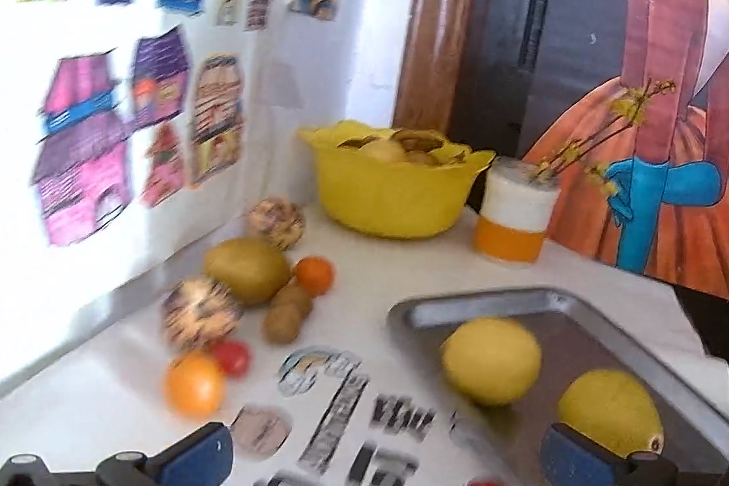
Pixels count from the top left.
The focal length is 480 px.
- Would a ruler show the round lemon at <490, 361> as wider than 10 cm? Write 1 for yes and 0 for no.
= 0
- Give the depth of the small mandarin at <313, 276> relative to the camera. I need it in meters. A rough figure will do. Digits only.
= 0.39
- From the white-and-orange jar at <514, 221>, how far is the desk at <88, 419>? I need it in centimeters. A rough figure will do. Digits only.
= 44
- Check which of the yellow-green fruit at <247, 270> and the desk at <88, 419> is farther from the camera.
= yellow-green fruit
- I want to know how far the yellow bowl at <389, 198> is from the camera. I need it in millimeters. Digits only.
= 478
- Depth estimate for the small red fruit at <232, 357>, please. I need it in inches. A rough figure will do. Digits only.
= 11
